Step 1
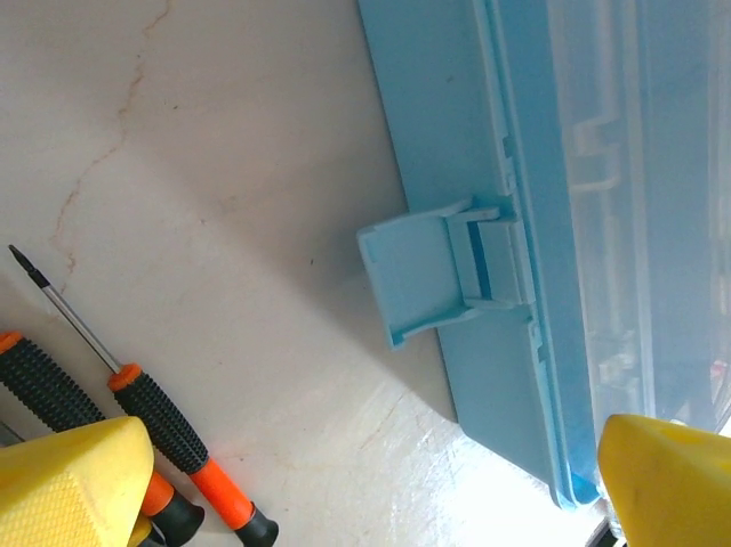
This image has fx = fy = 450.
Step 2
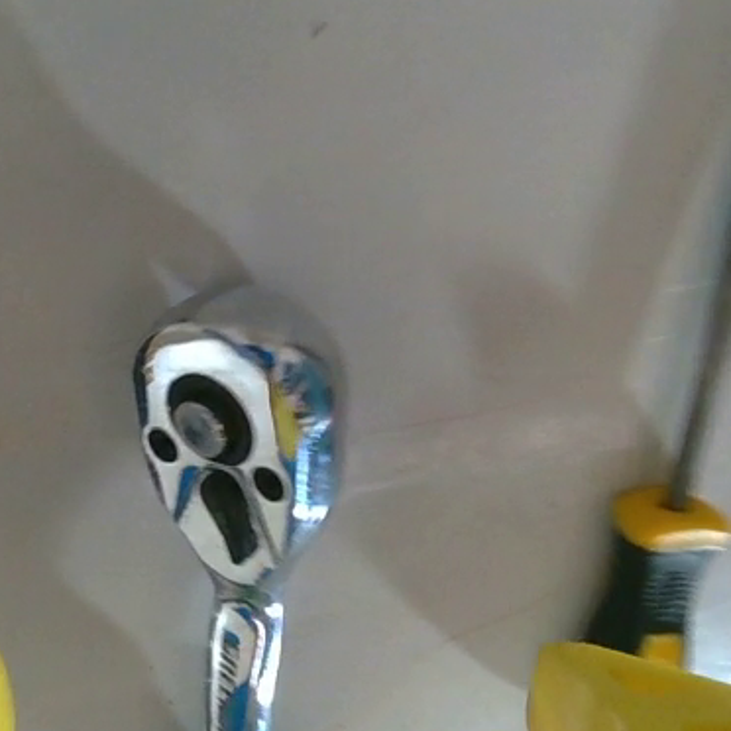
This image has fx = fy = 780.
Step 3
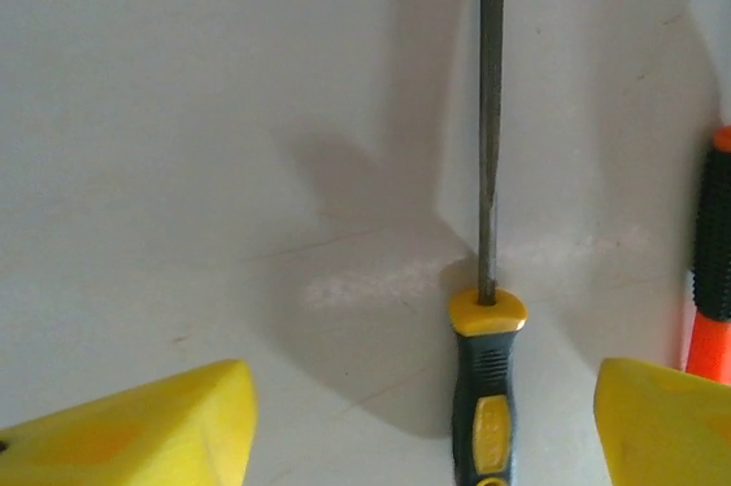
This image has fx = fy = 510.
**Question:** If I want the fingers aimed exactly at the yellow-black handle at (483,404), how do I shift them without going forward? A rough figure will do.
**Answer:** right 1 centimeter, then down 2 centimeters

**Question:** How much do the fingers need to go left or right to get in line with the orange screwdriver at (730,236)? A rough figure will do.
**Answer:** right 7 centimeters

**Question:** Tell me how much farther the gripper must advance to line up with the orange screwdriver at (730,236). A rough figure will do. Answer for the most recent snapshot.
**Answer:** ~3 centimeters

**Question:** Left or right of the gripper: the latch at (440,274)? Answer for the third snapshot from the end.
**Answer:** right

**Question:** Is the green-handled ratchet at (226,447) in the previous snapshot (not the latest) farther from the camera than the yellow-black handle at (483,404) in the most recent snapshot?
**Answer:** no

